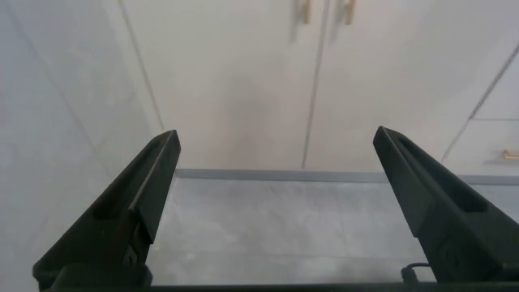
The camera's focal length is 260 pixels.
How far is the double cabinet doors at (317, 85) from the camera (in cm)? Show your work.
Physical size ~ 82.0 cm
Edges: (151, 85), (487, 85)
Size in the image = 487 - 151 = 336 px
Depth = focal length * physical size / size in the image = 260 * 82.0 / 336 = 63.5 cm
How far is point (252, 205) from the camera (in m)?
0.884
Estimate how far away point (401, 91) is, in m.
0.633
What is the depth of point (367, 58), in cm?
58.1
